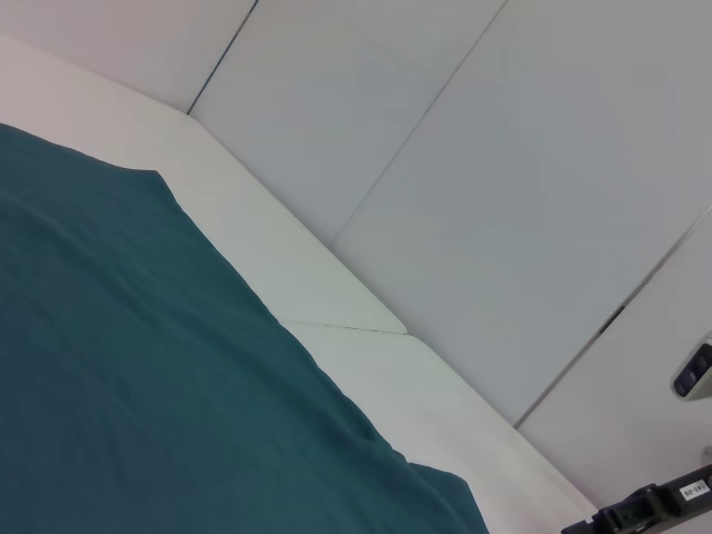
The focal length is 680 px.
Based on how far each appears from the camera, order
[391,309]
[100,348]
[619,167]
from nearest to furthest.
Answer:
[100,348]
[619,167]
[391,309]

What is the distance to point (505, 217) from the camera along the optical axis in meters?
0.891

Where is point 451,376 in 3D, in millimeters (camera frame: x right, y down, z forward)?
(132, 135, 871)

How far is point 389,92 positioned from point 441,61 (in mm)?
86

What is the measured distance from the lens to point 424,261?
94.6cm

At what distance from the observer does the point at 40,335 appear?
40.9 cm

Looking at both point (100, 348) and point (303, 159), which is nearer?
point (100, 348)

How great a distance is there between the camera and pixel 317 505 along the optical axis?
17.32 inches

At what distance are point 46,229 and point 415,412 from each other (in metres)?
0.385

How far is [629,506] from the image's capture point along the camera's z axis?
51.4 centimetres

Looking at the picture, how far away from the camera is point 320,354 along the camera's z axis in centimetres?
66.1

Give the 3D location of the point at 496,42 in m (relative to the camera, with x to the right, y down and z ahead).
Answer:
(0.200, -0.310, 0.923)

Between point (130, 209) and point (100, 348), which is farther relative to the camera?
point (130, 209)

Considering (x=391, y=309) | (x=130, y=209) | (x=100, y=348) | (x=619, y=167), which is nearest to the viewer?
(x=100, y=348)

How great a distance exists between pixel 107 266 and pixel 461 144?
55.6cm

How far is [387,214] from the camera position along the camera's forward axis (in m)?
0.985

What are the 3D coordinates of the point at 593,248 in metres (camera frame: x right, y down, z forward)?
(0.298, -0.028, 0.829)

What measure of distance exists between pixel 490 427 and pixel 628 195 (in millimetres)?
323

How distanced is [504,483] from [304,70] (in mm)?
703

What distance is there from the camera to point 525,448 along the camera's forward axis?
81.4 centimetres

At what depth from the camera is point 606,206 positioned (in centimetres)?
82.7

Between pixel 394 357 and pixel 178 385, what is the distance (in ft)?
1.236

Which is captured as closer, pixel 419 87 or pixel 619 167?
pixel 619 167
